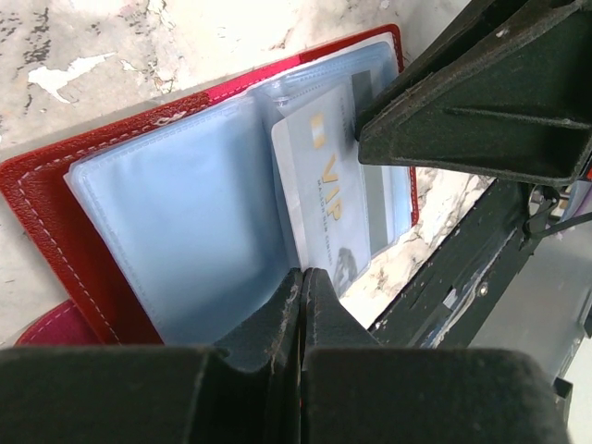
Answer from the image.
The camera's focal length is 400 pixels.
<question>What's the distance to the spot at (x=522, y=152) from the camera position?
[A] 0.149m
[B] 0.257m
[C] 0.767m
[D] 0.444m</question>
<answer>A</answer>
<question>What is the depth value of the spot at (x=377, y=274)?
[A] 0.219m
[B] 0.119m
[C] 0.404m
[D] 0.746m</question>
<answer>A</answer>
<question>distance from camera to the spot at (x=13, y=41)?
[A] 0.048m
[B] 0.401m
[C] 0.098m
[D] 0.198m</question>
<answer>C</answer>
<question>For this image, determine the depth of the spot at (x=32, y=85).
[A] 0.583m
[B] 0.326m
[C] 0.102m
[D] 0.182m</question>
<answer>C</answer>
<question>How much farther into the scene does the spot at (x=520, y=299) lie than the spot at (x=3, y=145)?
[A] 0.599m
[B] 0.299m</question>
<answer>B</answer>
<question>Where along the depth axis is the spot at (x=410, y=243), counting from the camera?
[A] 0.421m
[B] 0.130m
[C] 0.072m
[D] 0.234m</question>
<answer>D</answer>
